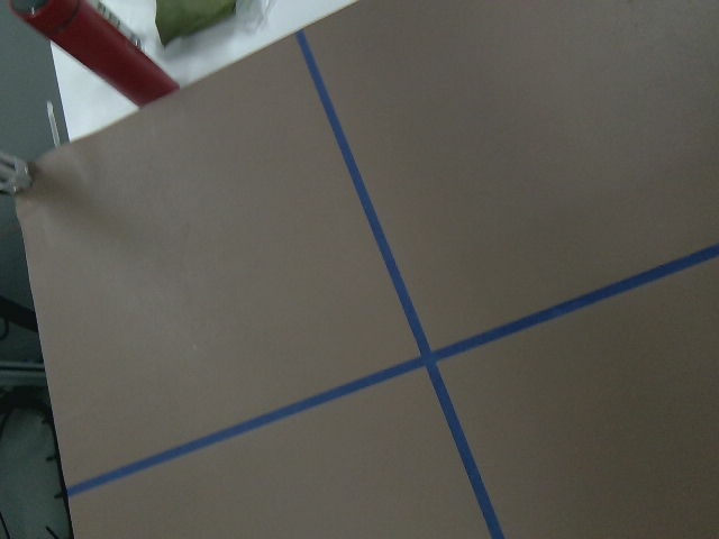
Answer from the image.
The surface at <211, 81> lies at roughly 569 millimeters from the camera.
Ranking the surface at <449, 108> and the surface at <595, 504> by depth, the farther comes out as the surface at <449, 108>.
The distance between the lens and the surface at <621, 158> is 456 millimeters.
By my estimate, the surface at <482, 281> is 461 millimeters from the camera.
The estimated depth of the surface at <383, 160> from the camera is 506 millimeters.
The surface at <328, 512> sits 450 millimeters from the camera.
The vector from the surface at <482, 281> to the surface at <328, 512> has a length of 241 millimeters.
